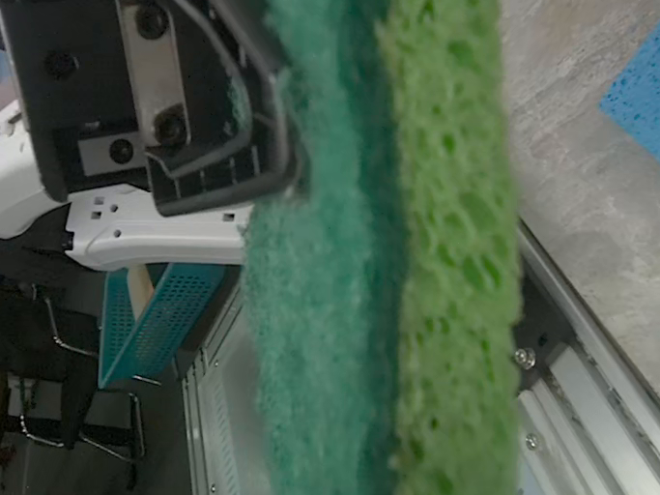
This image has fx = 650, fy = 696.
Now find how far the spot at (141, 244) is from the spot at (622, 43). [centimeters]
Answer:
37.0 centimeters
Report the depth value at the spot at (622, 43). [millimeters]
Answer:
446 millimeters
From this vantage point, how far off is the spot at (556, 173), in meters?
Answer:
0.473 meters
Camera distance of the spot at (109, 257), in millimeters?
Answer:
504 millimeters
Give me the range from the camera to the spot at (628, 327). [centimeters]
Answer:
40.0 centimeters
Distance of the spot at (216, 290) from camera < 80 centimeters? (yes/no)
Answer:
no
